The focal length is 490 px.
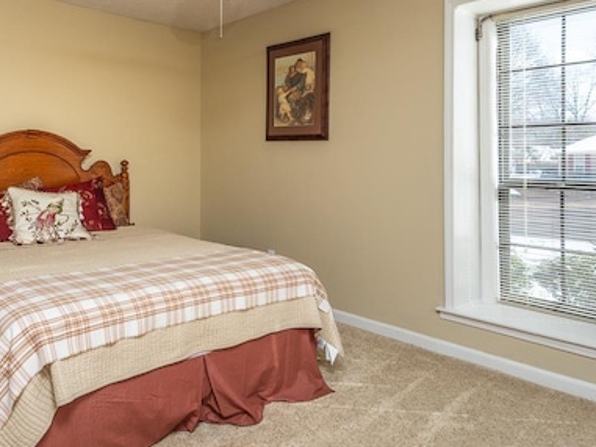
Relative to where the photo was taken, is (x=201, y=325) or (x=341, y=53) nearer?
(x=201, y=325)

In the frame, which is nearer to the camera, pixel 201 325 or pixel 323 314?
pixel 201 325

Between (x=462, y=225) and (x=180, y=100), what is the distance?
9.11ft

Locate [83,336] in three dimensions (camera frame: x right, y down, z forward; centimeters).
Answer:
(-79, 42, 175)

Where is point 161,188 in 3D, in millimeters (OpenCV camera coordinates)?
(-1289, -332, 4495)

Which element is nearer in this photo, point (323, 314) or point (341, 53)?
point (323, 314)

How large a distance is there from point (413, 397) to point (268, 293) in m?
0.90

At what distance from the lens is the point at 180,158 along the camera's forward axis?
15.2 feet

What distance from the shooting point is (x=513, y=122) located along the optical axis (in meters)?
3.22

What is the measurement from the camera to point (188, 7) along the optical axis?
3.91 m

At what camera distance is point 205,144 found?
4.74 meters

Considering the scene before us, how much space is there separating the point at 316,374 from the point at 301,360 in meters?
0.11

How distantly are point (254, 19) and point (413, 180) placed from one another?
205 centimetres

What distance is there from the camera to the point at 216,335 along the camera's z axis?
2.23m

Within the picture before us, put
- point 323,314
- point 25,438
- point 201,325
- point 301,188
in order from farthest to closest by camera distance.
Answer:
point 301,188, point 323,314, point 201,325, point 25,438

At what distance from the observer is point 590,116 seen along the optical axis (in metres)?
2.93

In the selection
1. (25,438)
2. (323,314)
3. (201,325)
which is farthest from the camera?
(323,314)

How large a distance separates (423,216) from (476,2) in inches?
50.9

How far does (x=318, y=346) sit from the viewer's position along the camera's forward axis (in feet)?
9.27

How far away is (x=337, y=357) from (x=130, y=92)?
2852mm

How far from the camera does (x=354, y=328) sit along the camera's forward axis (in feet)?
12.0

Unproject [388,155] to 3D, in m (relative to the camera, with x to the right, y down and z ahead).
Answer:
(0.59, -0.46, 3.42)

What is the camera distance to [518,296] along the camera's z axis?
10.9ft
